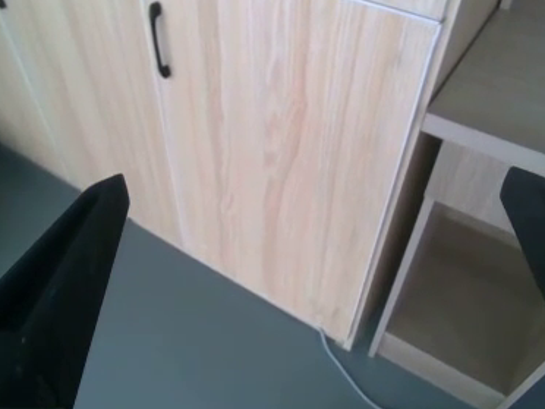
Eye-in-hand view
Q: Depth of pixel x=179, y=186 from the viewer?
A: 36.9 in
Q: Farther one, the cabinet doors at x=283, y=110 or pixel x=410, y=289?
A: pixel x=410, y=289
Q: Tell me the distance from the viewpoint to pixel x=491, y=138.
A: 21.3 in
